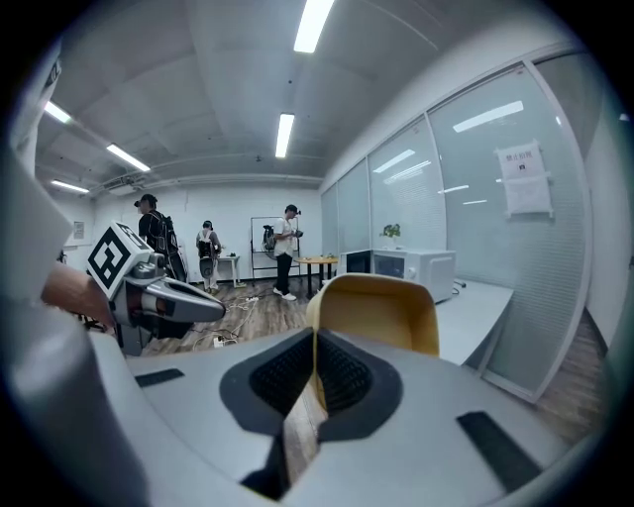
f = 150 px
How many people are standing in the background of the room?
Three people are standing in the background.

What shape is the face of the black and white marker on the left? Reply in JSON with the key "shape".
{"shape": "square"}

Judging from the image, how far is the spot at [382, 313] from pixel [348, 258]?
~54 centimetres

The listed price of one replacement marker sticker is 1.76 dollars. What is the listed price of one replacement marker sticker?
1.76 dollars

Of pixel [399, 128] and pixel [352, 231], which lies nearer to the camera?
Pixel [399, 128]

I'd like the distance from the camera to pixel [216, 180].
~303 centimetres

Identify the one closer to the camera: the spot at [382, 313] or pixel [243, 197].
The spot at [382, 313]

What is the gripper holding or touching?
The gripper is holding the edge of a yellowish-tan, open object.

